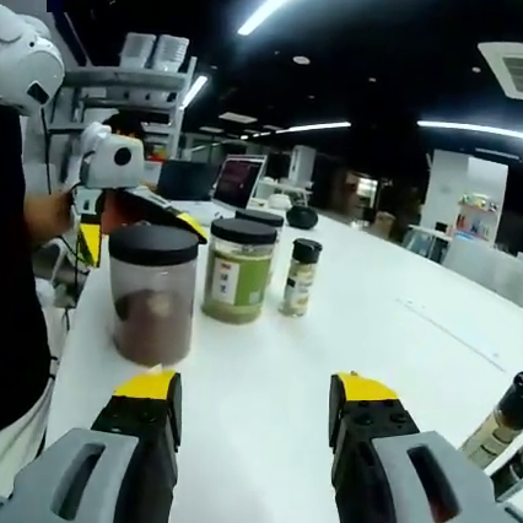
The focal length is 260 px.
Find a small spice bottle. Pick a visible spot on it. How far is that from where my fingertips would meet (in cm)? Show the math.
Where the fingertips would meet: at (276, 359), depth ≈ 12.8 cm
Small spice bottle: at (307, 249), depth ≈ 34.1 cm
Ahead = object depth − fingertip depth = 34.1 − 12.8 = 21.3 cm
Right of the fingertips ≈ 5.9 cm
Down from the fingertips ≈ -6.1 cm
Total distance = √(ahead² + right² + down²) = √(21.3² + 5.9² + (-6.1)²) = 22.9 cm
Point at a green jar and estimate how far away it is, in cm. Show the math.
Location: (242, 243)
Edges: (208, 266), (266, 276)
Apparent span = √((266 − 208)² + (276 − 266)²) = 59 px
True span ≈ 7.2 cm
Distance = focal length × true span ÷ apparent span = 260 × 7.2 ÷ 59 = 31.7 cm
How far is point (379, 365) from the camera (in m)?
0.277
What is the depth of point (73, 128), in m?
1.628
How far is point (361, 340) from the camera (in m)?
0.327
